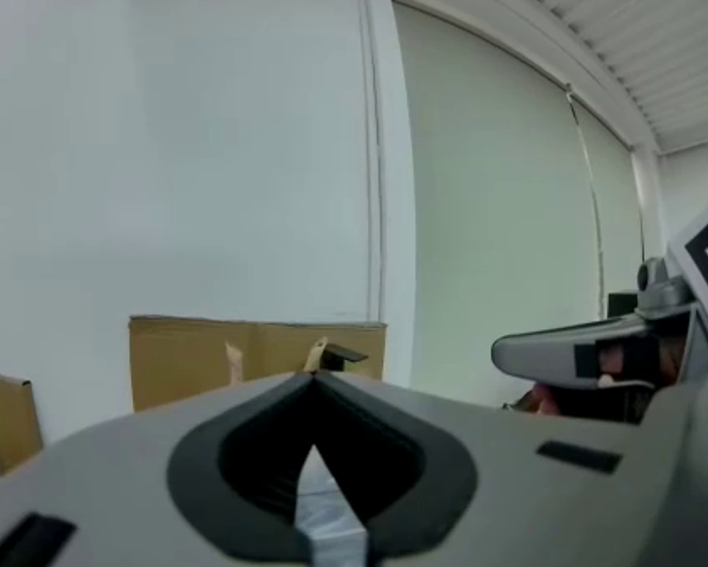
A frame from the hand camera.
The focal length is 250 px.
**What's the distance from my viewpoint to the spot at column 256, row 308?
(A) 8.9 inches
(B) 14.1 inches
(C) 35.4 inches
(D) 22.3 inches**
D

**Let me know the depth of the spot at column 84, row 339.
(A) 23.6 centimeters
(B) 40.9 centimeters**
B

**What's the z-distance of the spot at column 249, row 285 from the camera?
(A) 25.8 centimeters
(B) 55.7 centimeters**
B

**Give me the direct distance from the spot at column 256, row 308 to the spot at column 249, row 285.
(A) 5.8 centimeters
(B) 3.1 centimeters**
A

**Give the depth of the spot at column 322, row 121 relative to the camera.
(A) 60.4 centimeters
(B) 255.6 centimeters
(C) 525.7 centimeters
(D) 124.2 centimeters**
A

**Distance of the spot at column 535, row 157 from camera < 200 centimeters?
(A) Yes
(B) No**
A

